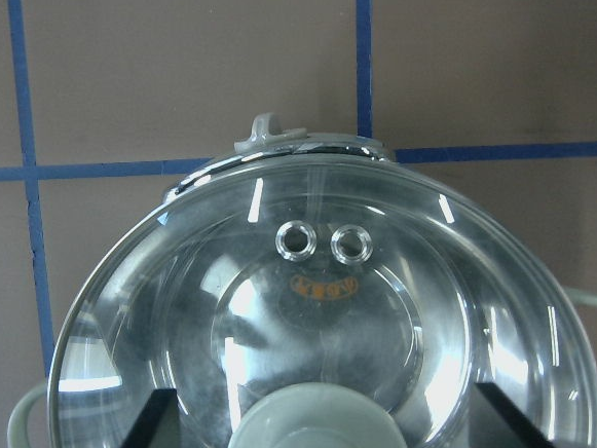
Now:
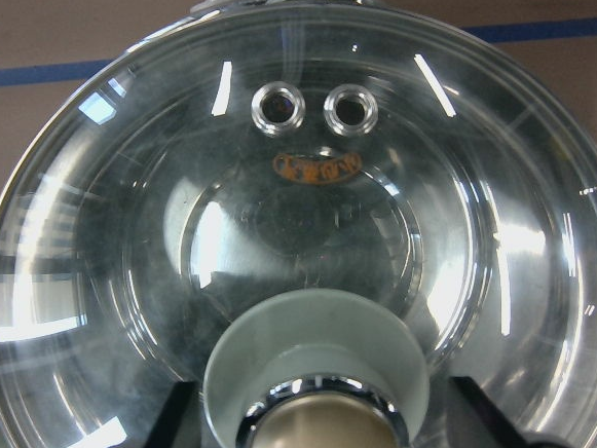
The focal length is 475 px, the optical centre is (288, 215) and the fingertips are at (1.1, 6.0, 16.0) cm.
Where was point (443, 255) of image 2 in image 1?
[442, 349]
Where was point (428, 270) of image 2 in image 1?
[429, 361]
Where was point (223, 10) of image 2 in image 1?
[259, 159]
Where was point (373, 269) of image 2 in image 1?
[378, 359]
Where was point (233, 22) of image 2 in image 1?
[266, 172]
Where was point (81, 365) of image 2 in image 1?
[118, 420]
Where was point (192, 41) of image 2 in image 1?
[234, 182]
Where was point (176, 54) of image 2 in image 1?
[221, 190]
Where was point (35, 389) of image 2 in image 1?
[84, 436]
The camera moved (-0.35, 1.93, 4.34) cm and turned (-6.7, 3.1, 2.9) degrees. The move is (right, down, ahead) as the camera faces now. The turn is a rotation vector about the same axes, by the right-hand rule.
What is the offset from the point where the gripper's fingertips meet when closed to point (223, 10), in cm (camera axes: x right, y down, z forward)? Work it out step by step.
Same point in image 1: (259, 159)
Lens distortion: small
Corrected for the turn = (259, 159) rotated by (6.7, -3.1, -2.9) degrees = (228, 103)
Parallax in y = 103 - 10 = 93 px
Pixels from centre = 103 - 215 = -112 px
Depth = (focal length * move down - pixels from centre * move ahead) / parallax = (475 * 1.93 - (-112) * 4.34) / 93 = (916.75 - (-486.08)) / 93 = 1402.83 / 93 = 15.1 cm
Right of the camera = (x - centre x) * depth / focal length = (223 - 288) * 15.1 / 475 = -2.1 cm
Down from the camera = (y - centre y) * depth / focal length = (10 - 215) * 15.1 / 475 = -6.5 cm
Offset = (right, down, depth) - fingertips = (-2.1, -6.5, 15.1) - (1.1, 6.0, 16.0) = (-3.2, -12.5, -0.9) cm
Between the fingers? no
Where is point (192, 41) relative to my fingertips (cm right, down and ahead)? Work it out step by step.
Same point in image 1: (234, 182)
Lens distortion: small
Corrected for the turn = (234, 182) rotated by (6.7, -3.1, -2.9) degrees = (204, 129)
Parallax in y = 129 - 41 = 88 px
Pixels from centre = 129 - 215 = -86 px
Depth = (focal length * move down - pixels from centre * move ahead) / parallax = (475 * 1.93 - (-86) * 4.34) / 88 = (916.75 - (-373.24)) / 88 = 1289.99 / 88 = 14.7 cm
Right of the camera = (x - centre x) * depth / focal length = (192 - 288) * 14.7 / 475 = -3.0 cm
Down from the camera = (y - centre y) * depth / focal length = (41 - 215) * 14.7 / 475 = -5.4 cm
Offset = (right, down, depth) - fingertips = (-3.0, -5.4, 14.7) - (1.1, 6.0, 16.0) = (-4.1, -11.4, -1.3) cm
Between the fingers? no
